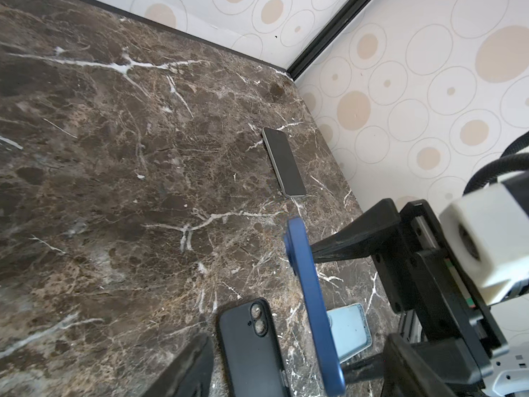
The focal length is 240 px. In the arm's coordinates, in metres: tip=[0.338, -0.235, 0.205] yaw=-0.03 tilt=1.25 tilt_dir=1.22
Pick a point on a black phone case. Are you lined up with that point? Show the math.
Black phone case: at (254, 367)
Spot straight below the gripper: (134, 382)
Offset right in the image ~ 0.122 m
Offset up in the image ~ 0.019 m
Image right, in the arm's axes = (cos(yaw), sin(yaw)) = (cos(-0.03), sin(-0.03)) = (1.000, -0.030)
Image up, in the arm's axes = (-sin(yaw), cos(yaw)) = (0.030, 1.000)
Move = offset right * image right + offset up * image up = 0.122 * (1.000, -0.030) + 0.019 * (0.030, 1.000) = (0.123, 0.015) m
Target = tip + move = (0.338, -0.235) + (0.123, 0.015) = (0.461, -0.220) m
Distance to move = sqrt(0.123**2 + 0.015**2) = 0.124 m
Lined up (within 0.02 m)? 0.124 >= 0.02, so no
